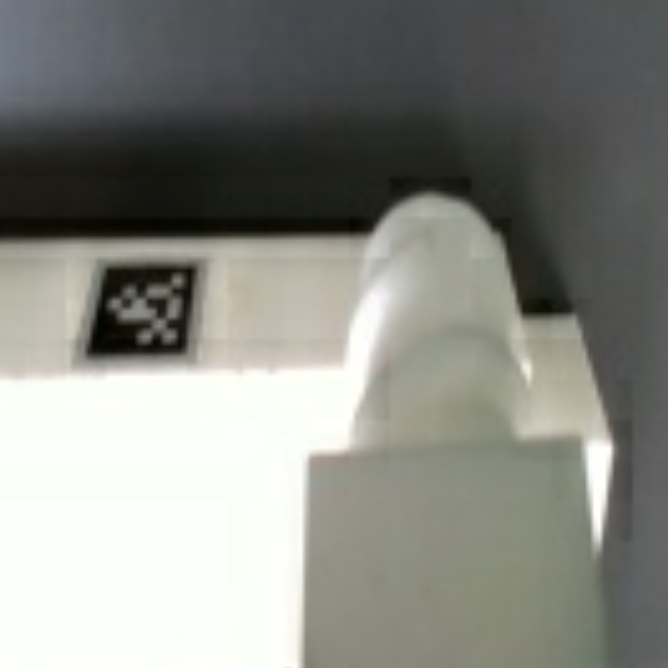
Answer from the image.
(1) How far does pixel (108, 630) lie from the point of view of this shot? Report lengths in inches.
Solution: 8.8 inches
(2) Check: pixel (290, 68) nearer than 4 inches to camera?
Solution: Nope
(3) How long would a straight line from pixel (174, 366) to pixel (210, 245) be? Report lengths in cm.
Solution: 2.6 centimeters
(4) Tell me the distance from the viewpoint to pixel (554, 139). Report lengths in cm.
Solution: 18.2 centimeters
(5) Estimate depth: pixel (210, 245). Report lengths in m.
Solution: 0.187 meters
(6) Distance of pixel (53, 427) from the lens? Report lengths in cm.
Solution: 20.0 centimeters
